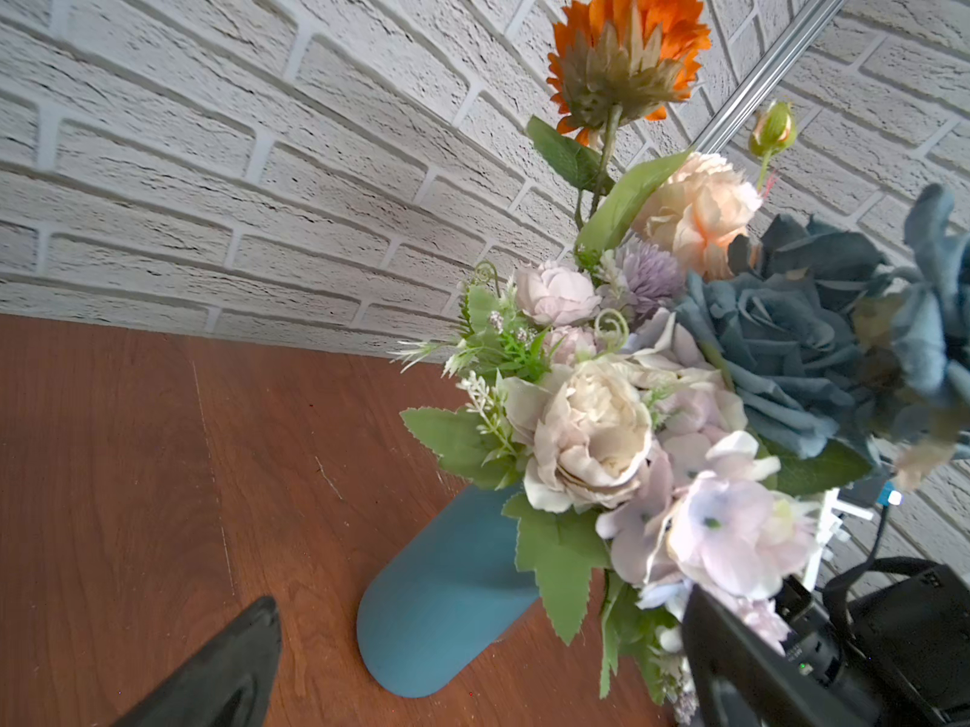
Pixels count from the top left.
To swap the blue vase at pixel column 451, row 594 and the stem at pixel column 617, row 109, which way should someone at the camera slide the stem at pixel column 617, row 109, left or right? left
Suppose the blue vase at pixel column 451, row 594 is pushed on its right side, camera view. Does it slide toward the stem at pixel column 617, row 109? no
